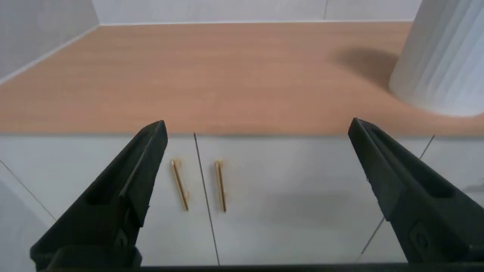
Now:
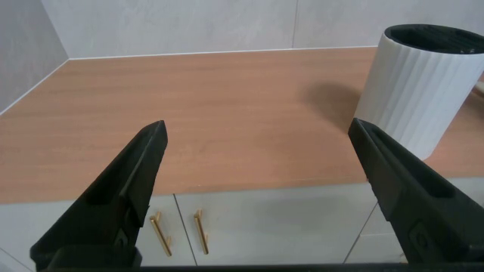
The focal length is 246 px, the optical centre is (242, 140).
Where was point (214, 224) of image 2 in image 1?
[234, 177]
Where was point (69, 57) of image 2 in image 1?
[100, 23]
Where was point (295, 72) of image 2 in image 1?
[325, 39]
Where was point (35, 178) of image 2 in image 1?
[61, 114]
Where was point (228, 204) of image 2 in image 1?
[250, 151]
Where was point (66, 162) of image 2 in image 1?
[90, 103]
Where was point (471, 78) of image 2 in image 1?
out of view
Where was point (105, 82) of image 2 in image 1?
[132, 43]
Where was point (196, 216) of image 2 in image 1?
[216, 164]
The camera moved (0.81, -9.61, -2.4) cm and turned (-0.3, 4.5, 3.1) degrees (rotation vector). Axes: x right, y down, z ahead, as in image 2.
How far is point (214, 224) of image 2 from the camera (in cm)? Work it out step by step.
Match in image 1: (234, 177)
Lens distortion: small
Without the rotation = (234, 177) rotated by (0.3, -4.5, -3.1) degrees = (217, 177)
Disparity in y = 177 - 224 = -47 px
Pixels from centre = 177 - 140 = 37 px
Depth = (focal length * move down - pixels from centre * move ahead) / disparity = (246 * (-9.61) - 37 * (-2.4)) / (-47) = (-2364.06 - (-88.8)) / (-47) = -2275.26 / (-47) = 48.4 cm
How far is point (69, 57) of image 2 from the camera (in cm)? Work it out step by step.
Match in image 1: (100, 23)
Lens distortion: small
Without the rotation = (100, 23) rotated by (0.3, -4.5, -3.1) degrees = (66, 24)
Disparity in y = 24 - 57 = -33 px
Pixels from centre = 24 - 140 = -116 px
Depth = (focal length * move down - pixels from centre * move ahead) / disparity = (246 * (-9.61) - (-116) * (-2.4)) / (-33) = (-2364.06 - 278.4) / (-33) = -2642.46 / (-33) = 80.1 cm
